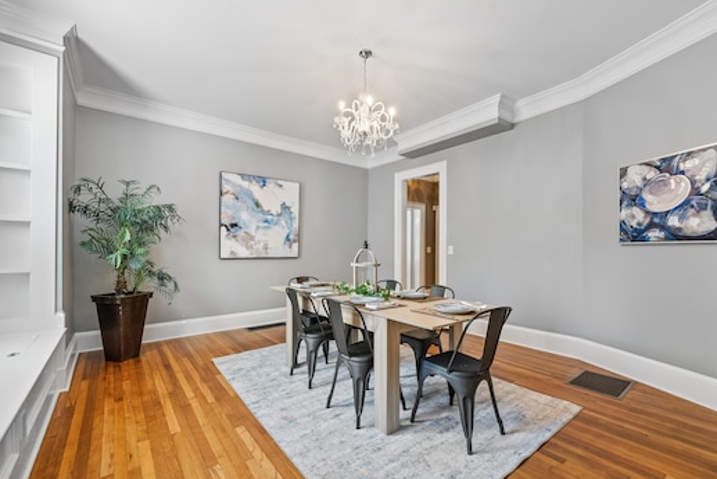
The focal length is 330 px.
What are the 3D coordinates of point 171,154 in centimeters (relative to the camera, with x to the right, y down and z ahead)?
(-234, -105, 408)

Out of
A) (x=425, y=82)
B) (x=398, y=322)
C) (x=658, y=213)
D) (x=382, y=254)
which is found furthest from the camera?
(x=382, y=254)

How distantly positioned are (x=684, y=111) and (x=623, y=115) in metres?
0.47

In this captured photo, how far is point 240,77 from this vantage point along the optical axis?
3.28 metres

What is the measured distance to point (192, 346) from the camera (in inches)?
147

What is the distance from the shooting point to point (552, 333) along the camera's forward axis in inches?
142

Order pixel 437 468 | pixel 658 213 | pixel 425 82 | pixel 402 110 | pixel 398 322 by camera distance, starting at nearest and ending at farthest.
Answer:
1. pixel 437 468
2. pixel 398 322
3. pixel 658 213
4. pixel 425 82
5. pixel 402 110

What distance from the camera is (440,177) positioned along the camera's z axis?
15.8 ft

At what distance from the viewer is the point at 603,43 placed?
282 cm

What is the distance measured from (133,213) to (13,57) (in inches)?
56.0

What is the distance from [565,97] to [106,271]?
17.5ft

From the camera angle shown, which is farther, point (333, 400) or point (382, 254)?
point (382, 254)

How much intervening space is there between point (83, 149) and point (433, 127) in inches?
163

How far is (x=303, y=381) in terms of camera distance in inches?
112

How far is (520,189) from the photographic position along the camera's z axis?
395 cm

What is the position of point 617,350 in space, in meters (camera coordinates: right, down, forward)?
(2.38, 1.03, 3.04)

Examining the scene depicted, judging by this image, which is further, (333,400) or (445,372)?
(333,400)

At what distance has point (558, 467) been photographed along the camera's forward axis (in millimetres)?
1780

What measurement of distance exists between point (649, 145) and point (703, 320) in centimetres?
146

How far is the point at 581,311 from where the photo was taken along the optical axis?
339 centimetres

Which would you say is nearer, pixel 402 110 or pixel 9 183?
pixel 9 183

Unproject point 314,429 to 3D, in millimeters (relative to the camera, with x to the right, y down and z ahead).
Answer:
(-293, 1240, 2108)

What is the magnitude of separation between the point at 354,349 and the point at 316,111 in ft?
9.65
